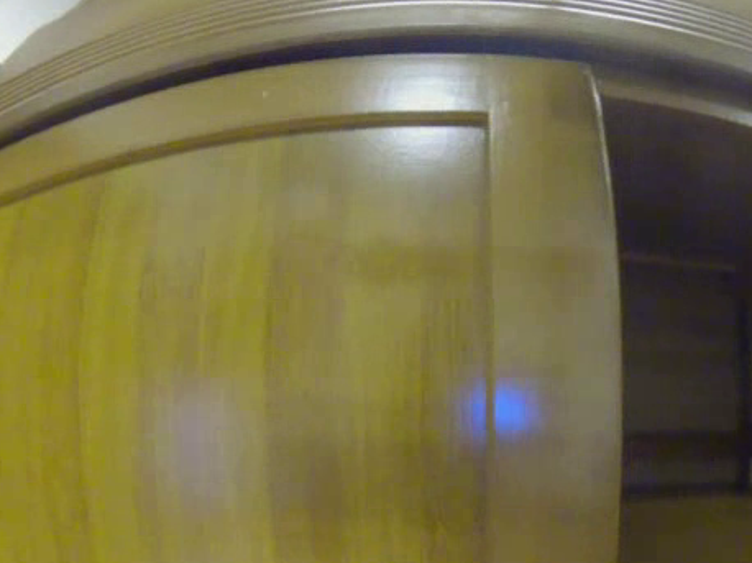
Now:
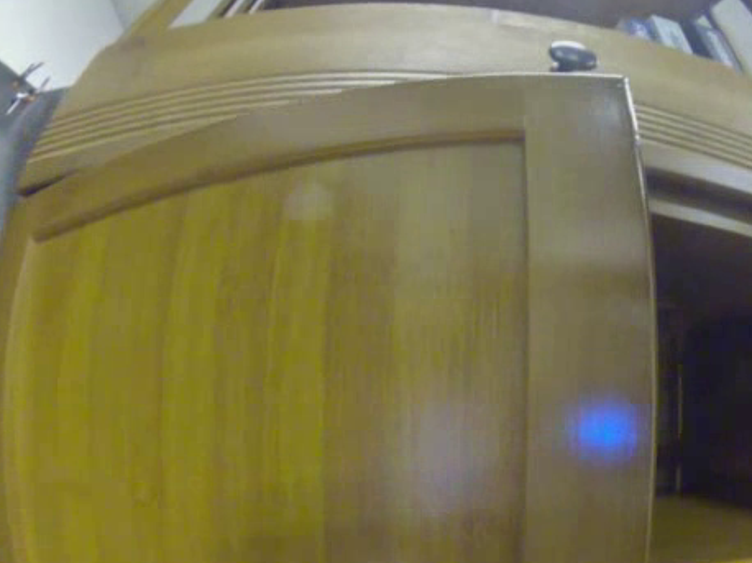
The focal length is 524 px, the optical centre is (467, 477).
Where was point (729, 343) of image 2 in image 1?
out of view
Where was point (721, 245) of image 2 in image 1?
out of view
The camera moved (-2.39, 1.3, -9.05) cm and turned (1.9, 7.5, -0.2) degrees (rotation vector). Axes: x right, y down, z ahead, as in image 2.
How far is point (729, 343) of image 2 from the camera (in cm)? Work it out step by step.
In image 1: out of view, so can't triangulate
Depth ≈ 53.2 cm
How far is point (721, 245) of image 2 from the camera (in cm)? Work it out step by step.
In image 1: out of view, so can't triangulate
Depth ≈ 29.5 cm
